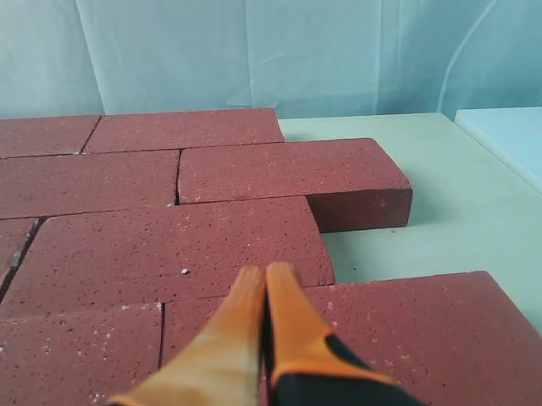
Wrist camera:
gripper advance to level with the brick at (356, 189): 28.0 cm
the brick at (356, 189) sideways correction: 8.9 cm right
